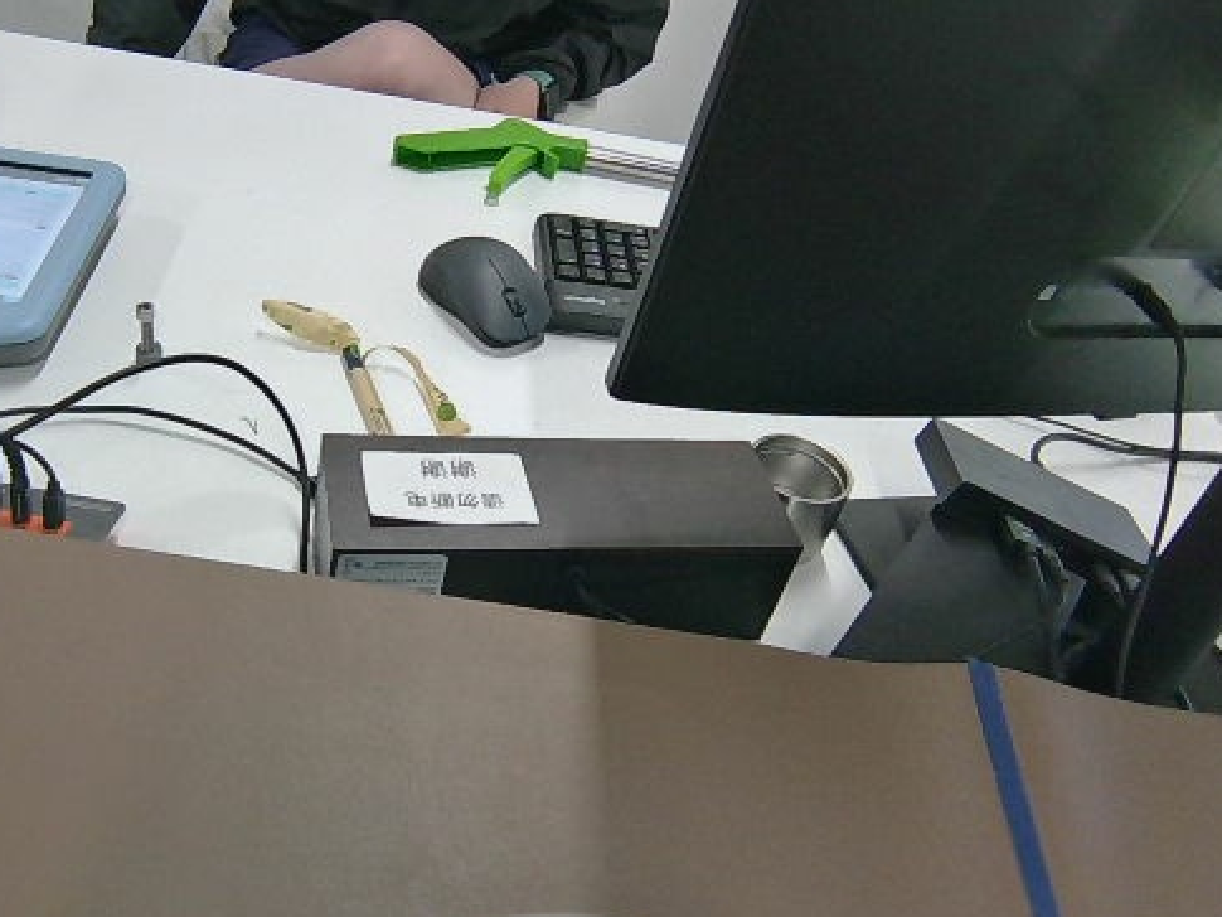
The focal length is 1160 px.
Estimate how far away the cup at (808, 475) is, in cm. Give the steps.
True span ≈ 5.7 cm
Endpoints: (791, 436), (832, 531)
Span in the image = √((832 - 791)² + (531 - 436)²) = 103 px
Distance from the camera = focal length × true span / span in the image = 1160 × 5.7 / 103 = 64.2 cm
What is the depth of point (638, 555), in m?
0.54
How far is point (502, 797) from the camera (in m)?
0.39
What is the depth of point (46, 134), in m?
0.89
